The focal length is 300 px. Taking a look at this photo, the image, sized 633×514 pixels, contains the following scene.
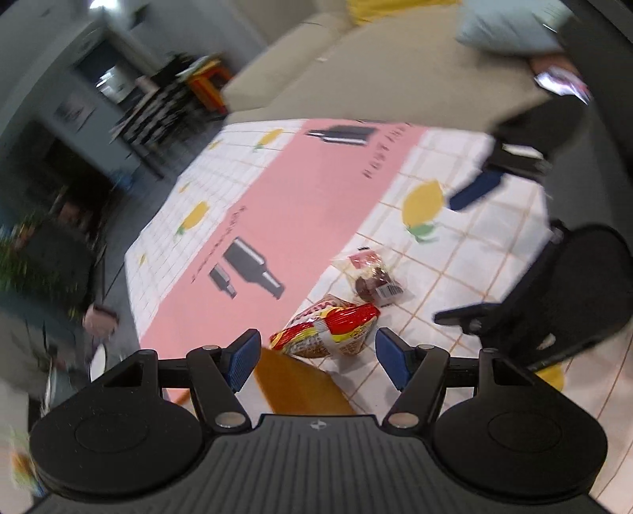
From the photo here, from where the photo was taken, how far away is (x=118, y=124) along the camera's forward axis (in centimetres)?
260.8

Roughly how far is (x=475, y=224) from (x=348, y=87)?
1.498ft

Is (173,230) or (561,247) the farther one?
(173,230)

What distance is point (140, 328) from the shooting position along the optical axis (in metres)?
0.540

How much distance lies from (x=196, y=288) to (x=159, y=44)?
3.642m

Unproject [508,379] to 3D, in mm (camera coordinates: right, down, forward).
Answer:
(60, 36, 74)

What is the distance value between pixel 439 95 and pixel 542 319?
43.1 cm

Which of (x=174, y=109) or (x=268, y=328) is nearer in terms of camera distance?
(x=268, y=328)

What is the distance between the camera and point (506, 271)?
0.736 feet

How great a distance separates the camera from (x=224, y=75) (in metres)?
2.110

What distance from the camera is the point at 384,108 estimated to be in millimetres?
445

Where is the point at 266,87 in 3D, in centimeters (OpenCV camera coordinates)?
(-16.7, -56.8, 81.9)

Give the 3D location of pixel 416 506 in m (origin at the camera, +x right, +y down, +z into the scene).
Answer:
(0.016, 0.041, 0.035)

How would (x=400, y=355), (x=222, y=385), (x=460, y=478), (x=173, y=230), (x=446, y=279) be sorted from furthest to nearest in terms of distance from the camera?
(x=173, y=230), (x=446, y=279), (x=400, y=355), (x=222, y=385), (x=460, y=478)

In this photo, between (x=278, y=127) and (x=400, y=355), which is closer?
(x=400, y=355)

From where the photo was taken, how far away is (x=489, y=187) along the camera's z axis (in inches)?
6.47

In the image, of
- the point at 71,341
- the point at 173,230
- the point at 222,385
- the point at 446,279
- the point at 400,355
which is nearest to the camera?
the point at 222,385

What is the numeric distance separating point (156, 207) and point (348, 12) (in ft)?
7.304

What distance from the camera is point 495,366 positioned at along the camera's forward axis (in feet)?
0.266

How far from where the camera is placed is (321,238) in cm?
37.0

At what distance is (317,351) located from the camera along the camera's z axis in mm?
229

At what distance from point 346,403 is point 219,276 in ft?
0.984

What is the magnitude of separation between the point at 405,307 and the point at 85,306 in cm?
313.9
